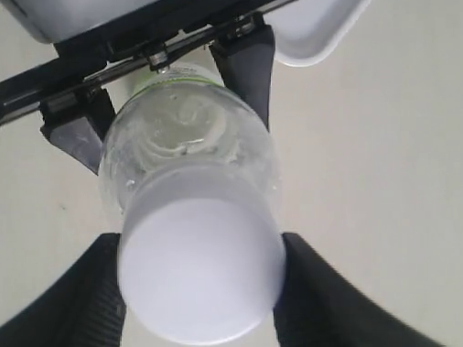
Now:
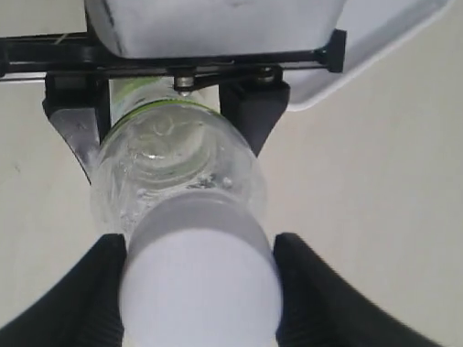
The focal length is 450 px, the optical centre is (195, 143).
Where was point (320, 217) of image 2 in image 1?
[387, 160]
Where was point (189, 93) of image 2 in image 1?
[168, 69]
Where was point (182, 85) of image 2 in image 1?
[157, 63]
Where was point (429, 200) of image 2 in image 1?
out of view
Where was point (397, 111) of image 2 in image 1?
[431, 22]
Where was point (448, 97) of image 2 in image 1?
out of view
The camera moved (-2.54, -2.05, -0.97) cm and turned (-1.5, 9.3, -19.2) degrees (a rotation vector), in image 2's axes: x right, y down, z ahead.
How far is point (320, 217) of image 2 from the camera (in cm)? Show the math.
In image 1: (387, 160)
Lens distortion: small
With the camera's turn undone = (387, 160) rotated by (1.5, -9.3, 19.2) degrees = (293, 195)
Shift in x = 293 - 320 = -27 px
Pixels from centre = 293 - 195 = 98 px
Depth = (focal length * move right - pixels from centre * move ahead) / shift = (450 * (-2.54) - 98 * (-0.97)) / (-27) = (-1143 - (-95.06)) / (-27) = -1047.94 / (-27) = 38.8 cm
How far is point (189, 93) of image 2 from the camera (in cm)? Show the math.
In image 1: (168, 69)
Lens distortion: small
With the camera's turn undone = (168, 69) rotated by (1.5, -9.3, 19.2) degrees = (123, 38)
Shift in x = 123 - 189 = -66 px
Pixels from centre = 123 - 195 = -72 px
Depth = (focal length * move right - pixels from centre * move ahead) / shift = (450 * (-2.54) - (-72) * (-0.97)) / (-66) = (-1143 - 69.84) / (-66) = -1212.84 / (-66) = 18.4 cm
